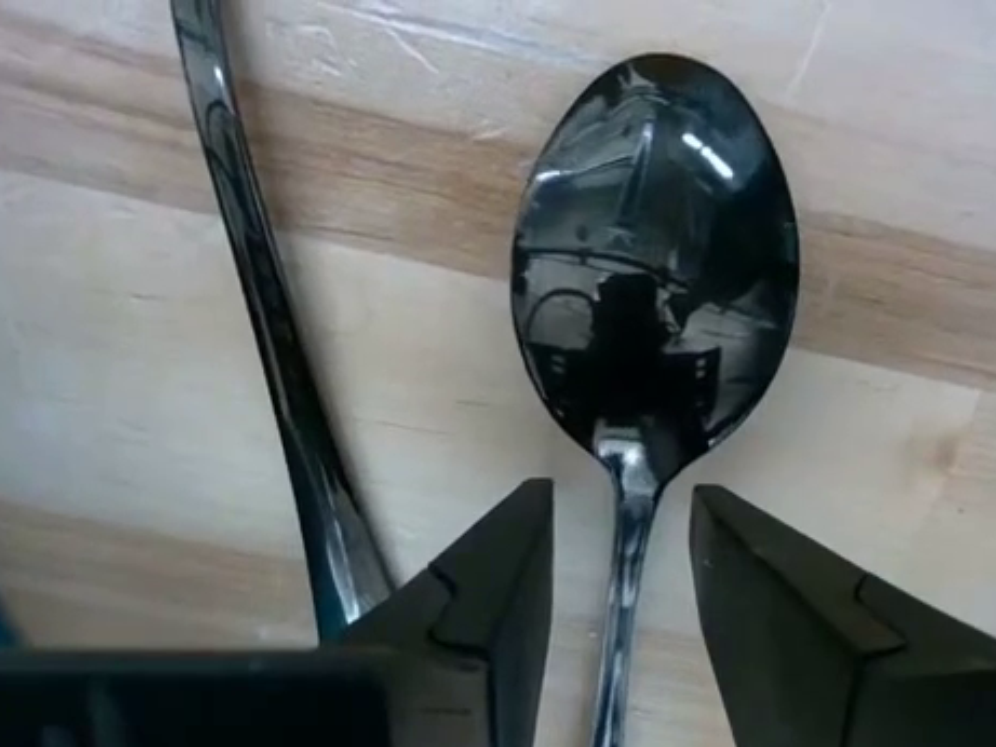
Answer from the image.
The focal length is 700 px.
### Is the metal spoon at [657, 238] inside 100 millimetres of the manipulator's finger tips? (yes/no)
yes

